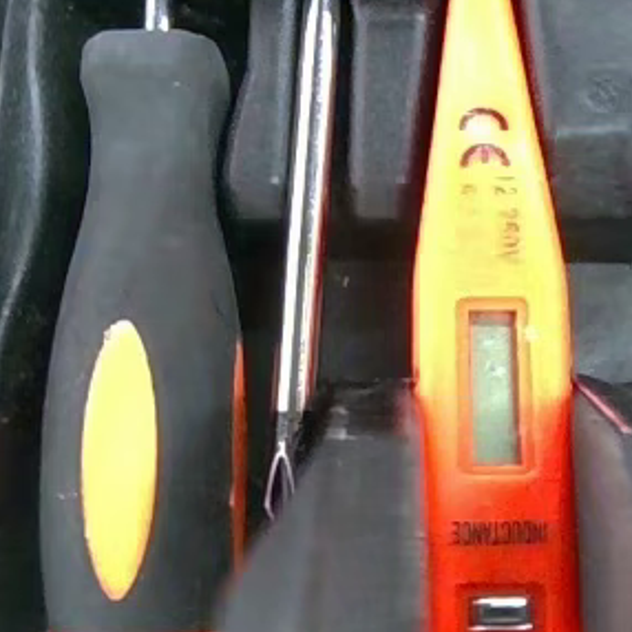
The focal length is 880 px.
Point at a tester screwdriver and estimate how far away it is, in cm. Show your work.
Location: (491, 385)
Endpoints: (414, 340), (568, 339)
Span in pixels = √((568 - 414)² + (340 - 339)²) = 154 px
Real span ≈ 1.6 cm
Distance = focal length × real span / span in pixels = 880 × 1.6 / 154 = 9.1 cm
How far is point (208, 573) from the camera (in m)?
0.10
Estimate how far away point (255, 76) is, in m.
0.11
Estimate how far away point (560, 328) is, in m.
0.09
